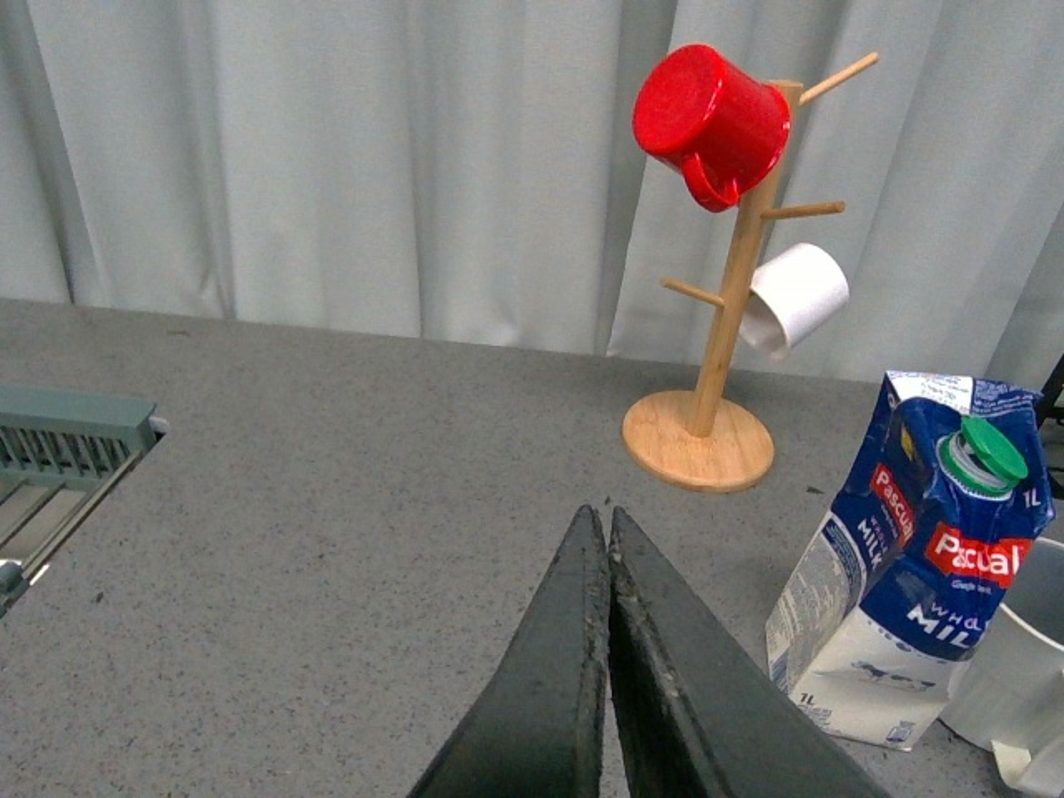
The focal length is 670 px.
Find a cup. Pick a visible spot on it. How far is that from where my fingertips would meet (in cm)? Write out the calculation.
Where the fingertips would meet: pixel (598, 530), depth ≈ 10.2 cm
Cup: pixel (715, 123), depth ≈ 36.9 cm
Ahead = object depth - fingertip depth = 36.9 - 10.2 = 26.7 cm
Right of the fingertips ≈ 9.3 cm
Down from the fingertips ≈ -17.8 cm
Straight-line distance = √(ahead² + right² + down²) = √(26.7² + 9.3² + (-17.8)²) = 33.4 cm
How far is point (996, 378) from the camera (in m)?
0.69
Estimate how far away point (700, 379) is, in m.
0.54
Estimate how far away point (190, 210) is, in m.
0.66
